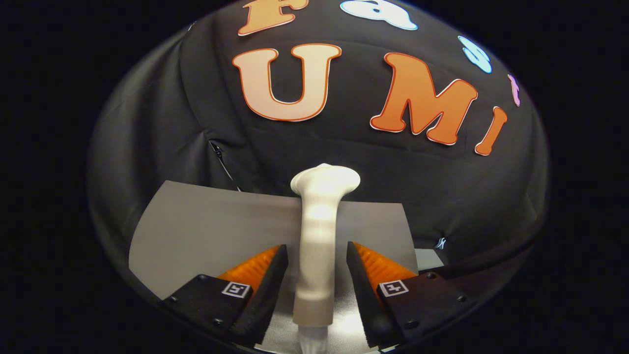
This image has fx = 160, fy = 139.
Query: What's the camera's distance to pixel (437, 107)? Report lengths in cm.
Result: 34.3 centimeters
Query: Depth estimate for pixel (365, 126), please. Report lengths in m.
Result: 0.483 meters
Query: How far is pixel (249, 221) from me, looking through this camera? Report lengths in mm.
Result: 214 millimeters
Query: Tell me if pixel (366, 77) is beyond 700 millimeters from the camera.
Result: no
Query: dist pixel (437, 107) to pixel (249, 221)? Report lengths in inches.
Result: 23.4 inches
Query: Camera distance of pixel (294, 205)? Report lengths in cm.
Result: 24.4 centimeters
